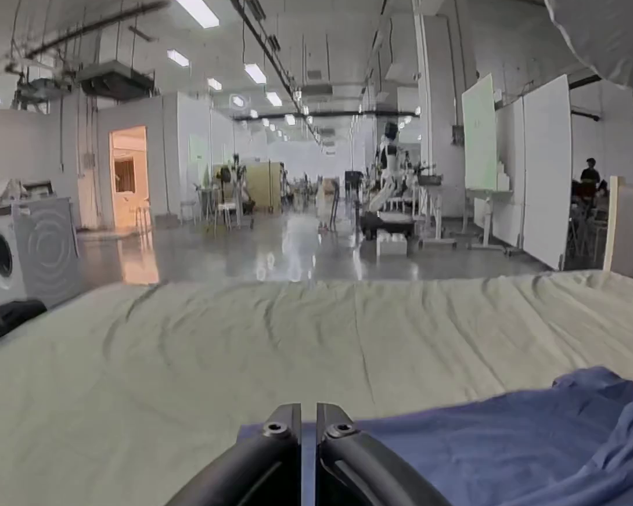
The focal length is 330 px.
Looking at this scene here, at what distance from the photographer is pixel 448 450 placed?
33.7 centimetres

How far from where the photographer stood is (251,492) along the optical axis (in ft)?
0.207

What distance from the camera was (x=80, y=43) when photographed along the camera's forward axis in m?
4.985

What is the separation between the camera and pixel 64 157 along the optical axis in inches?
229.66

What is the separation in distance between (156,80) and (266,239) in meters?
5.230

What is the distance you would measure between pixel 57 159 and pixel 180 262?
5.249m

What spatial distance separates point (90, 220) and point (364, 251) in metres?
6.203

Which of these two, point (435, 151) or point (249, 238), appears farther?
point (435, 151)

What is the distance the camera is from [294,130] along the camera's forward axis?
24.135ft

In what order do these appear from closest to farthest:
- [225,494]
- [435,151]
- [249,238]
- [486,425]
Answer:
[225,494] < [486,425] < [249,238] < [435,151]

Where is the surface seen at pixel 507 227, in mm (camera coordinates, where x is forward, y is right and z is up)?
(3659, 2364, 325)

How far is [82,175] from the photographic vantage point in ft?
19.928

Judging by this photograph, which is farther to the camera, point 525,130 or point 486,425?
point 525,130

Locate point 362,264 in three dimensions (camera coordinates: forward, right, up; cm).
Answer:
(331.0, 46.0, -11.3)

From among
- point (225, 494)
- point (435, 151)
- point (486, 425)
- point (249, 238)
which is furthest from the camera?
point (435, 151)

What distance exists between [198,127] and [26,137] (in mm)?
4083

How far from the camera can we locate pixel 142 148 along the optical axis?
262.23 inches

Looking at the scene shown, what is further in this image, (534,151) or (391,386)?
(534,151)

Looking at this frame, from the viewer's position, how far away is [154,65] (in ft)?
20.420

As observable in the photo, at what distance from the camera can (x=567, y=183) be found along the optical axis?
2252mm

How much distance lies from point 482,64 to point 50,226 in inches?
321.91

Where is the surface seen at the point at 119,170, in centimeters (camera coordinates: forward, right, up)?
(675.0, -460.1, 198.4)

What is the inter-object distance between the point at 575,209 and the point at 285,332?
13.182 ft
